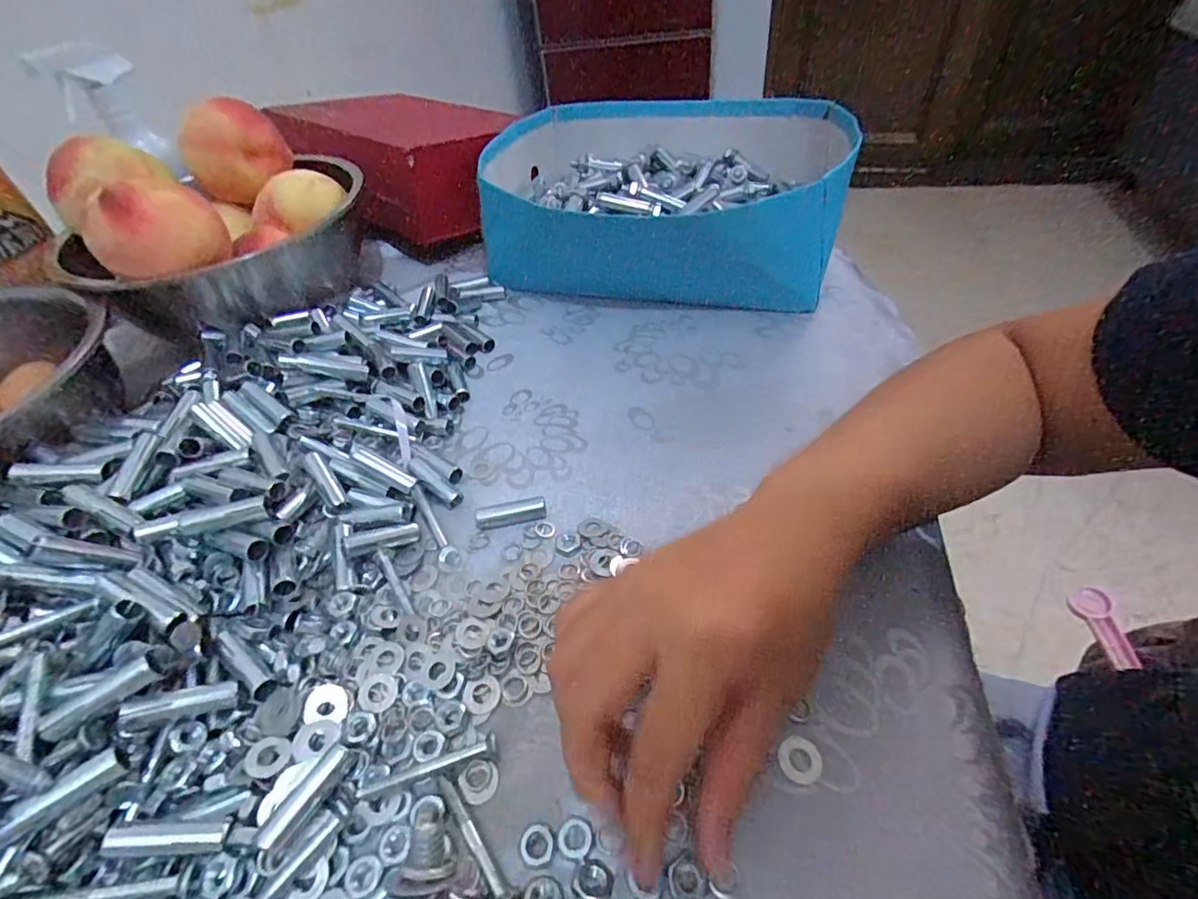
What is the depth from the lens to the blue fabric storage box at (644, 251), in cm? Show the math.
Edges: (478, 205), (844, 205)
Actual size across the view ≈ 33.0 cm
Apparent size = 844 - 478 = 366 px
Focal length ≈ 540 px
Distance = focal length * actual size / apparent size = 540 * 33.0 / 366 = 48.7 cm
